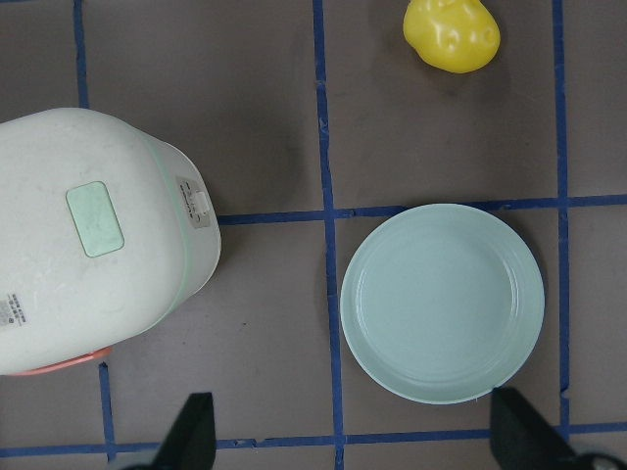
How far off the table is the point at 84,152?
18.6 cm
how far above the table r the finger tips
31.5 cm
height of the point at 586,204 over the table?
0.0 cm
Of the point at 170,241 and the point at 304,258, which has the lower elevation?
The point at 304,258
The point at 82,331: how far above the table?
18.3 cm
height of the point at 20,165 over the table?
18.8 cm
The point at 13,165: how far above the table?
18.8 cm
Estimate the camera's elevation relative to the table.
47.1 cm
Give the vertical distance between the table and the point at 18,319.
18.9 cm
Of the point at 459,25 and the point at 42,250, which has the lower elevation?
The point at 459,25
